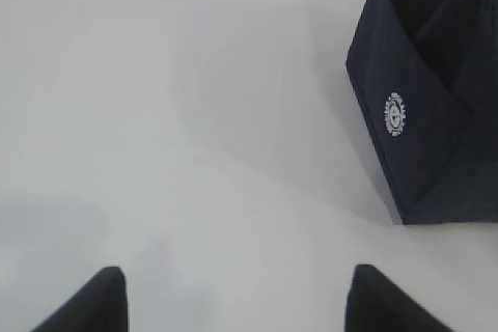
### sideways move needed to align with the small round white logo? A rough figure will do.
Right by 13 cm.

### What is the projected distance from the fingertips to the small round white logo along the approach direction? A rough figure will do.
~29 cm.

